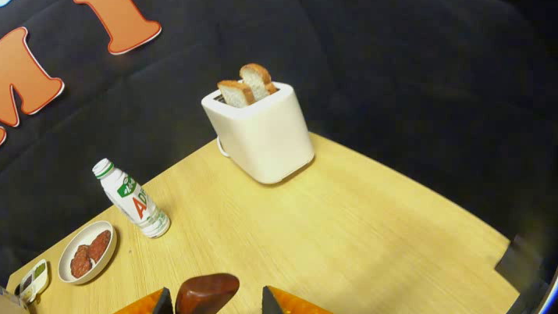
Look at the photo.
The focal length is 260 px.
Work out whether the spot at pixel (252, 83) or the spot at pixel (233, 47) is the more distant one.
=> The spot at pixel (233, 47) is further away.
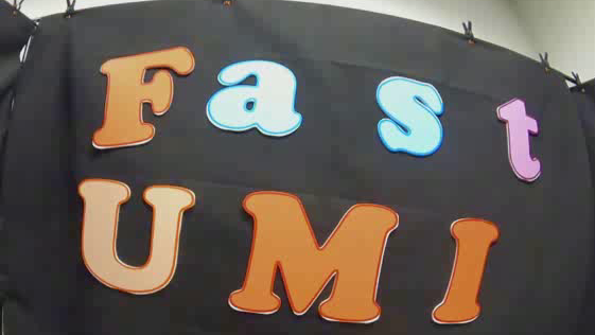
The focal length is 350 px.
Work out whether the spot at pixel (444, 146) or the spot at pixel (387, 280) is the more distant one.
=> The spot at pixel (444, 146) is further away.
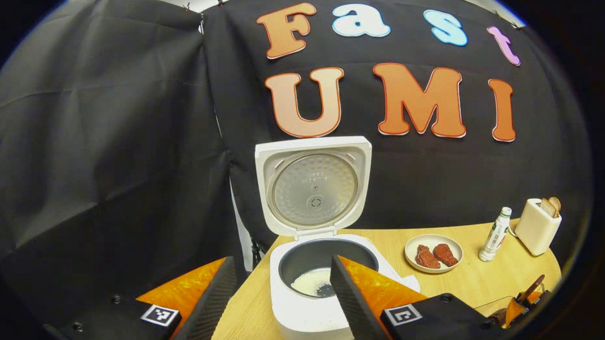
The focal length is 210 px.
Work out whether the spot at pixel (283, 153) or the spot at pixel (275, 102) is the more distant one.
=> The spot at pixel (275, 102) is further away.
